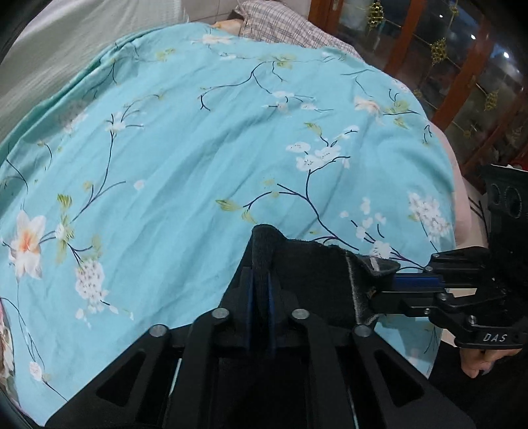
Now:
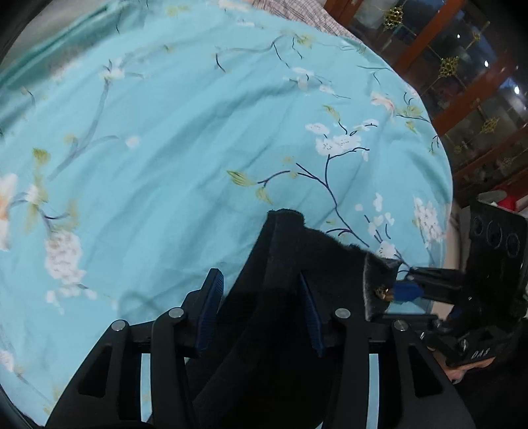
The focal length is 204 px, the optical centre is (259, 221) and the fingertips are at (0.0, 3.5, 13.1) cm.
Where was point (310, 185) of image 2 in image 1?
[291, 201]
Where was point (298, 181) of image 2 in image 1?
[280, 199]
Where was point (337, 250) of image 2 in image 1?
[319, 256]
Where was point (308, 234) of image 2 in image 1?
[288, 244]
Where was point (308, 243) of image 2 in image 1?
[288, 252]
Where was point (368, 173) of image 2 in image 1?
[351, 179]
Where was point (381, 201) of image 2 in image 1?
[370, 203]
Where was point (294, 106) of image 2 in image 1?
[275, 131]
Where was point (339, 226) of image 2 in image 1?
[323, 235]
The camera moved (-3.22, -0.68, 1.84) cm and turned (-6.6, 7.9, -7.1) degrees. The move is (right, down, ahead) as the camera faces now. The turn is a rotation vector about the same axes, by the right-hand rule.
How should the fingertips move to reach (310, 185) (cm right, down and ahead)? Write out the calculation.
Match in image 1: (291, 201)
Lens distortion: small
Without the rotation = (291, 201) rotated by (6.6, -7.9, 7.1) degrees = (267, 180)
Shift in x = 267 − 310 = -43 px
Pixels from centre = 267 − 259 = 8 px
Depth = (focal length × move right − pixels from centre × move ahead) / shift = (204 × (-3.22) − 8 × 1.84) / (-43) = (-656.88 − 14.72) / (-43) = -671.6 / (-43) = 15.6 cm
Right of the camera ≈ 4.0 cm
Down from the camera ≈ -2.9 cm
From the fingertips = (right, down, depth) − fingertips = (4.0, -2.9, 15.6) − (0.0, 3.5, 13.1) = (4.0, -6.4, 2.5) cm
Between the fingers? no
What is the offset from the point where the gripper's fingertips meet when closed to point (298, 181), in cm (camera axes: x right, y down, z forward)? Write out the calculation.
Match in image 1: (280, 199)
Lens distortion: small
Without the rotation = (280, 199) rotated by (6.6, -7.9, 7.1) degrees = (256, 176)
Shift in x = 256 − 298 = -42 px
Pixels from centre = 256 − 259 = -3 px
Depth = (focal length × move right − pixels from centre × move ahead) / shift = (204 × (-3.22) − (-3) × 1.84) / (-42) = (-656.88 − (-5.52)) / (-42) = -651.36 / (-42) = 15.5 cm
Right of the camera = (x − centre x) × depth / focal length = (298 − 259) × 15.5 / 204 = 3.0 cm
Down from the camera = (y − centre y) × depth / focal length = (181 − 221) × 15.5 / 204 = -3.0 cm
From the fingertips = (right, down, depth) − fingertips = (3.0, -3.0, 15.5) − (0.0, 3.5, 13.1) = (3.0, -6.5, 2.4) cm
Between the fingers? no
